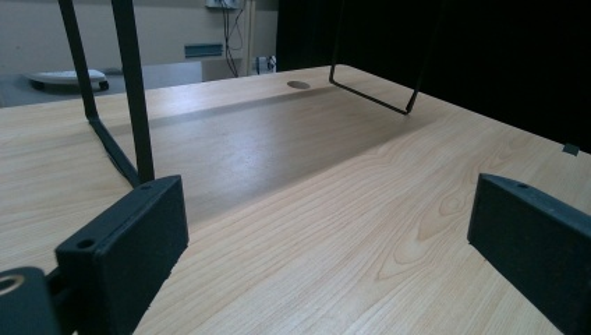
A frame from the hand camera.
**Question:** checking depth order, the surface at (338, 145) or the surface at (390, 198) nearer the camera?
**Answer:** The surface at (390, 198).

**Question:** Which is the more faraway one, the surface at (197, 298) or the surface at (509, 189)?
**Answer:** The surface at (197, 298).

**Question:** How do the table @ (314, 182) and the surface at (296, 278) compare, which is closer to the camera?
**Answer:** The surface at (296, 278).

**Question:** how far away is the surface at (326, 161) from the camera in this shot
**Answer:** 18.3 inches.

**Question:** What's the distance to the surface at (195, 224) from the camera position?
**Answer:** 12.6 inches.

